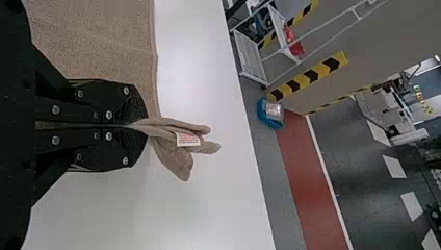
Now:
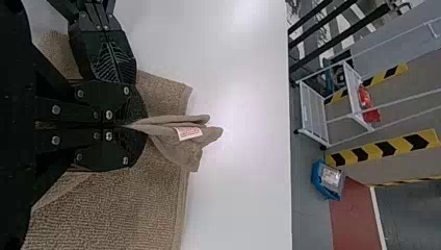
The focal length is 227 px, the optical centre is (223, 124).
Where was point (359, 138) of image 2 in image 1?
[290, 71]
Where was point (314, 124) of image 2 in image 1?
[252, 67]
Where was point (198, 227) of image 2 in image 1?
[173, 71]
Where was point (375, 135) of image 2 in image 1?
[303, 66]
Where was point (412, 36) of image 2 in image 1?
out of view
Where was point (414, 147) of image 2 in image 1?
[331, 69]
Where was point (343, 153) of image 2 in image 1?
[280, 88]
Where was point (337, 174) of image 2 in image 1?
[278, 106]
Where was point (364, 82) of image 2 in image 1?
[288, 23]
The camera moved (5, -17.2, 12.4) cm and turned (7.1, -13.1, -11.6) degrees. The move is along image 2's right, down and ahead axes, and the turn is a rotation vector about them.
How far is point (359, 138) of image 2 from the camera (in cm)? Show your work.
In image 1: (290, 71)
Lens distortion: small
With the camera's turn undone = (290, 71) rotated by (-7.1, 13.1, 11.6) degrees = (357, 117)
Shift in y = 117 - 138 = -21 px
Pixels from centre = 117 - 124 = -7 px
Depth = (focal length × move down - pixels from centre × move ahead) / shift = (227 × (-17.2) - (-7) × 12.4) / (-21) = (-3904.4 - (-86.8)) / (-21) = -3817.6 / (-21) = 181.8 cm
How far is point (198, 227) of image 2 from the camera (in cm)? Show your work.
In image 1: (173, 71)
Lens distortion: small
With the camera's turn undone = (173, 71) rotated by (-7.1, 13.1, 11.6) degrees = (234, 97)
Shift in y = 97 - 227 = -130 px
Pixels from centre = 97 - 124 = -27 px
Depth = (focal length × move down - pixels from centre × move ahead) / shift = (227 × (-17.2) - (-27) × 12.4) / (-130) = (-3904.4 - (-334.8)) / (-130) = -3569.6 / (-130) = 27.5 cm
